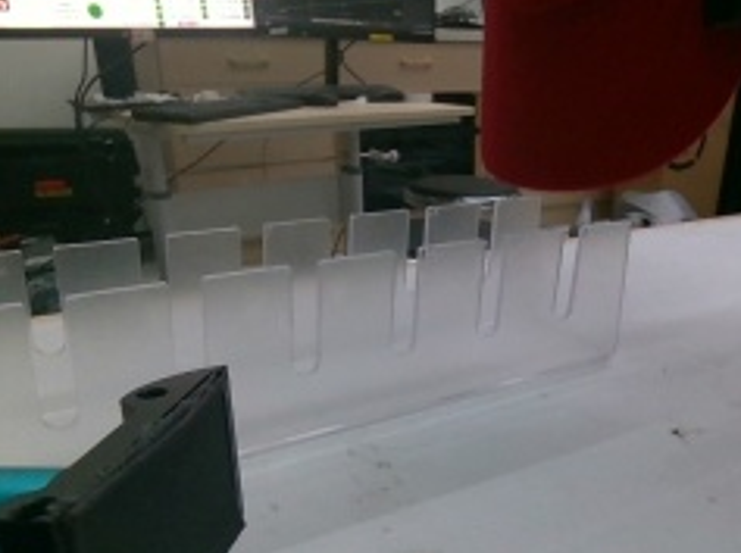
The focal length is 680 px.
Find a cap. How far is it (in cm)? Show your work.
Pixel: (614, 76)
Edges: (483, 92), (733, 92)
Apparent size = 733 - 483 = 250 px
True size ~ 10.2 cm
Distance from the camera = focal length * true size / apparent size = 680 * 10.2 / 250 = 27.7 cm
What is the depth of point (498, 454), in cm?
25.0
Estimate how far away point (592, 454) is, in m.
0.25
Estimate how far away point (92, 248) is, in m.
0.25
